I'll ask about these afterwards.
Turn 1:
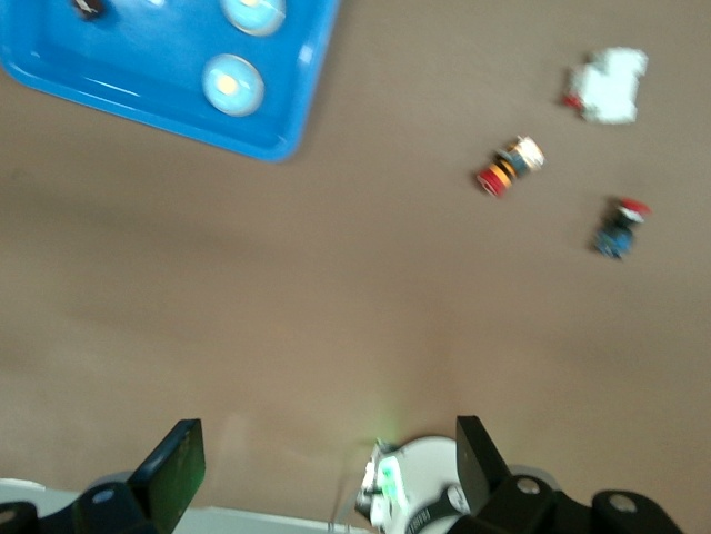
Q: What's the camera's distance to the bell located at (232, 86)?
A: Around 47.1 cm
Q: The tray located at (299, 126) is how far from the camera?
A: Around 50.5 cm
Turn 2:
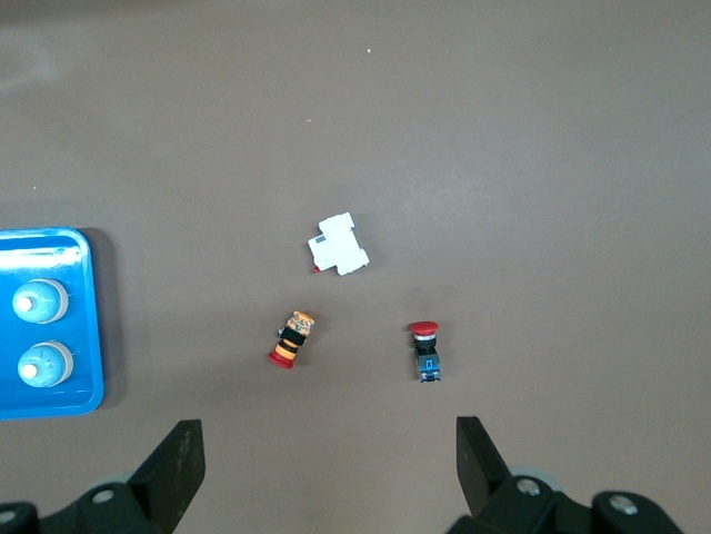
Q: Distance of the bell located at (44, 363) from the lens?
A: Around 58.5 cm
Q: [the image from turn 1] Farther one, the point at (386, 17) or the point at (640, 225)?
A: The point at (640, 225)
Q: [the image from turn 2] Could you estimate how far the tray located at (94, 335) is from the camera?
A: Around 58.9 cm
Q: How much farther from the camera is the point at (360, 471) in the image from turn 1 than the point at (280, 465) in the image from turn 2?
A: 11.6 cm
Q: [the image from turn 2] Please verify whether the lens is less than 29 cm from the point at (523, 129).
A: No
